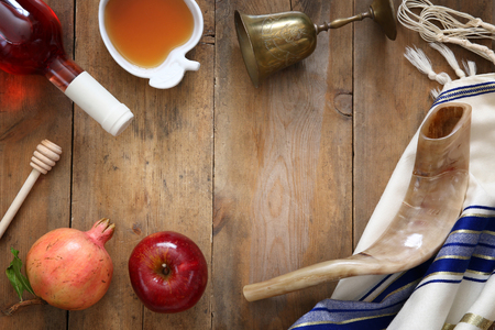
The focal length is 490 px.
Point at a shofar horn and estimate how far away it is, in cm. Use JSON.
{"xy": [411, 215], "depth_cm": 45.4}
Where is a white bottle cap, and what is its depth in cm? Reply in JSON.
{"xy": [99, 103], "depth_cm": 43.9}
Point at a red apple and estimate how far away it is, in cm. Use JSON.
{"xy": [167, 272], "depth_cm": 44.1}
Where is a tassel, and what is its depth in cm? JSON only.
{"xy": [425, 65], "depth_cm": 50.1}
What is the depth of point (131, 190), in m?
0.481
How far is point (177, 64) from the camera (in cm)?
45.9
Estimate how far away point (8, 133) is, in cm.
47.7
